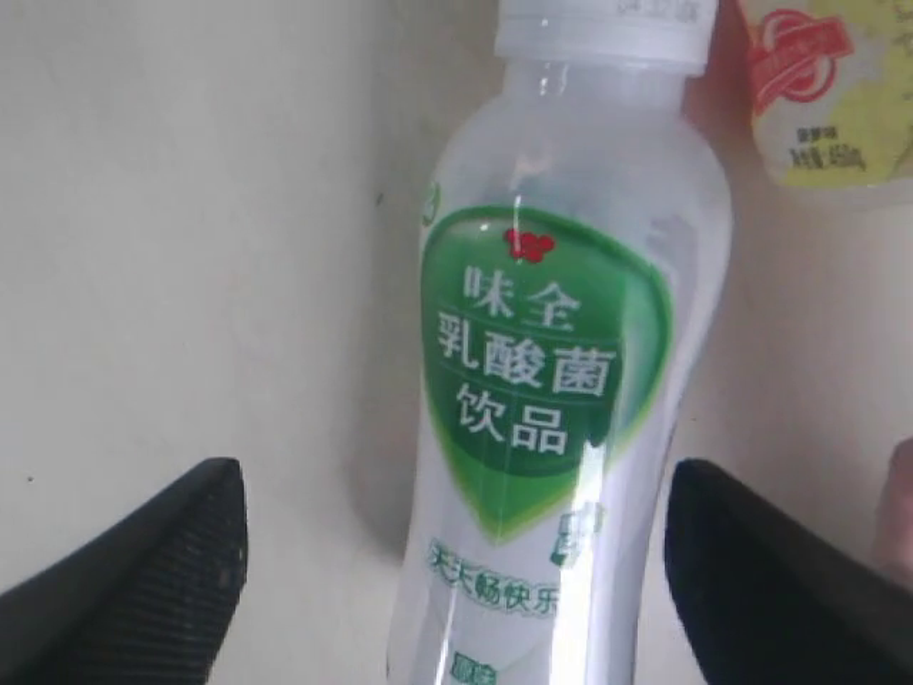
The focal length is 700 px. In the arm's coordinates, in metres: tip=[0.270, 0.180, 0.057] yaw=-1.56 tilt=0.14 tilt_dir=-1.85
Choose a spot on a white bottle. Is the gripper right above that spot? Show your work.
White bottle: pixel (549, 371)
Spot straight below the gripper: (432, 416)
Error right in the image ≈ 0.019 m
Error up in the image ≈ 0.017 m
Image right, in the arm's axes = (cos(yaw), sin(yaw)) = (cos(-1.56), sin(-1.56)) = (0.011, -1.000)
Image up, in the arm's axes = (-sin(yaw), cos(yaw)) = (1.000, 0.011)
Move = error right * image right + error up * image up = 0.019 * (0.011, -1.000) + 0.017 * (1.000, 0.011) = (0.017, -0.019) m
Target = tip + move = (0.270, 0.180) + (0.017, -0.019) = (0.287, 0.161) m
Length of the move = sqrt(0.017^2 + (-0.019)^2) = 0.025 m
Lined up (within 0.02 m)? 0.025 >= 0.02, so no
